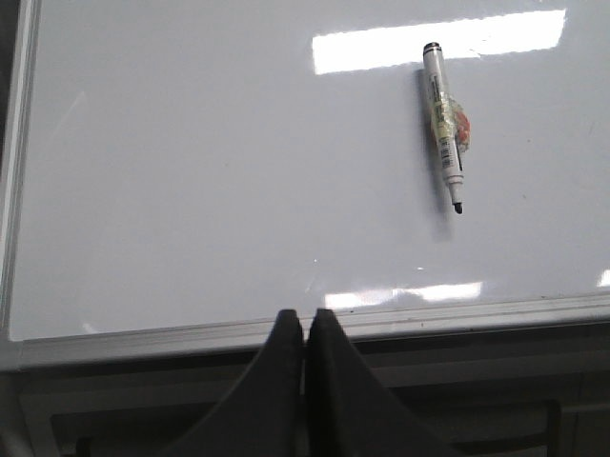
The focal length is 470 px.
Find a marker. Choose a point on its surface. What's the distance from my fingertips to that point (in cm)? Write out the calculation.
Where the fingertips would meet: pixel (303, 343), depth: about 11.6 cm
Marker: pixel (439, 100), depth: about 35.1 cm
Ahead = object depth - fingertip depth = 35.1 - 11.6 = 23.5 cm
Right of the fingertips: about 10.0 cm
Down from the fingertips: about -11.4 cm
Total distance = sqrt(ahead^2 + right^2 + down^2) = sqrt(23.5^2 + 10.0^2 + (-11.4)^2) = 28.0 cm
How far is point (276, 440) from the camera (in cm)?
6.3
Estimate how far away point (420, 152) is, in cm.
36.5
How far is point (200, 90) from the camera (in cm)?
37.7
